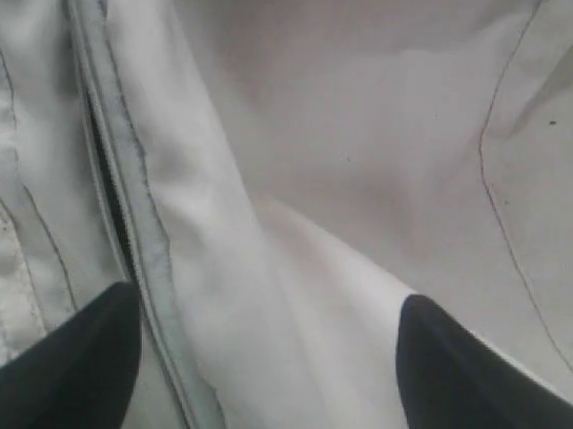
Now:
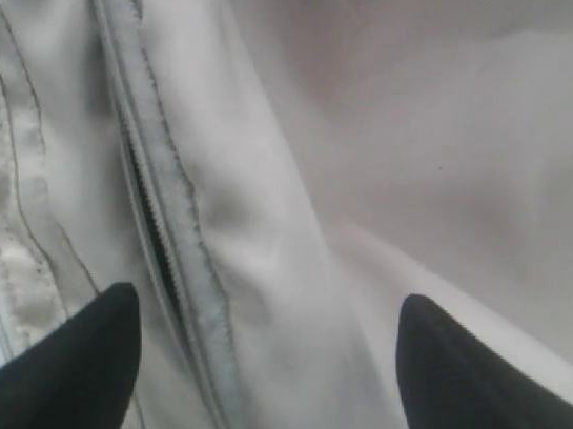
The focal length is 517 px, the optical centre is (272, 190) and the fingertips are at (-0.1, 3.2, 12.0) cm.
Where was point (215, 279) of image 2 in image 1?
[159, 223]
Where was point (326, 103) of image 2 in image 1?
[254, 101]
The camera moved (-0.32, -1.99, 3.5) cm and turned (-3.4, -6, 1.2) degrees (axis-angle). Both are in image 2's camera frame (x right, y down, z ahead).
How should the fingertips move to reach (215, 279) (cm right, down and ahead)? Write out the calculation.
Match in image 1: (159, 223)
Lens distortion: small
Corrected for the turn = (159, 223) rotated by (3.4, 6, -1.2) degrees = (215, 194)
Disparity in y = 194 − 279 = -85 px
Pixels from centre = 194 − 190 = 4 px
Depth = (focal length × move down − pixels from centre × move ahead) / disparity = (517 × (-1.99) − 4 × 3.5) / (-85) = (-1028.83 − 14) / (-85) = -1042.83 / (-85) = 12.3 cm
Right of the camera = (x − centre x) × depth / focal length = (215 − 272) × 12.3 / 517 = -1.4 cm
Down from the camera = (y − centre y) × depth / focal length = (279 − 190) × 12.3 / 517 = 2.1 cm
From the fingertips = (right, down, depth) − fingertips = (-1.4, 2.1, 12.3) − (-0.1, 3.2, 12.0) = (-1.3, -1.1, 0.3) cm
Between the fingers? maybe
